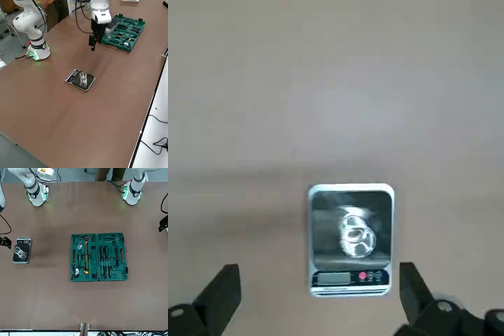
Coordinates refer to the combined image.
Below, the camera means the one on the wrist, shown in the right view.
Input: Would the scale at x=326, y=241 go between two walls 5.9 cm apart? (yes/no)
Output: no
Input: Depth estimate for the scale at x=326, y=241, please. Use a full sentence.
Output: The estimated depth of the scale at x=326, y=241 from the camera is 0.472 m.
